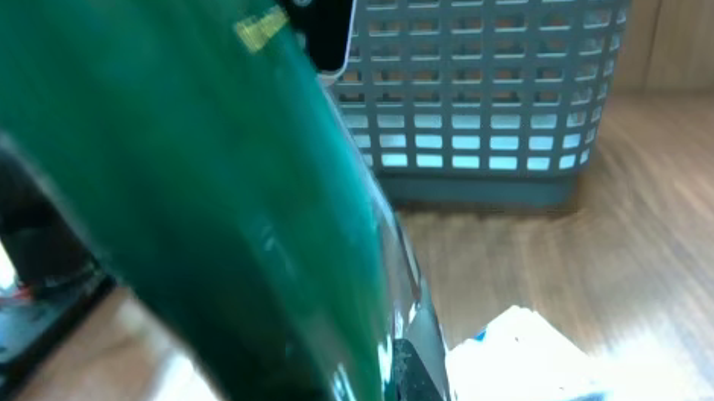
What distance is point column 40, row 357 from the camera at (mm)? 378
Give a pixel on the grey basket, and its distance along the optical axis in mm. column 506, row 63, 416 millimetres
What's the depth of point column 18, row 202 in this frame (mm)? 352
